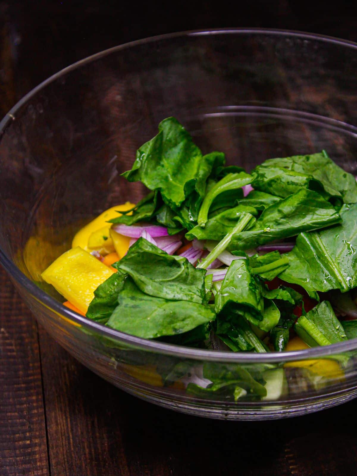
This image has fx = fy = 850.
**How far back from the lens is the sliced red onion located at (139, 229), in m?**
0.496 m

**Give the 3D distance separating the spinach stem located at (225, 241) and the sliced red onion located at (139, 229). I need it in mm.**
58 mm

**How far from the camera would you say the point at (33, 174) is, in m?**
0.514 m

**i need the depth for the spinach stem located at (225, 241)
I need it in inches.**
18.3 in

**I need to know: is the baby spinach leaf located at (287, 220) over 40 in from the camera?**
no

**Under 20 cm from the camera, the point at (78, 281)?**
no

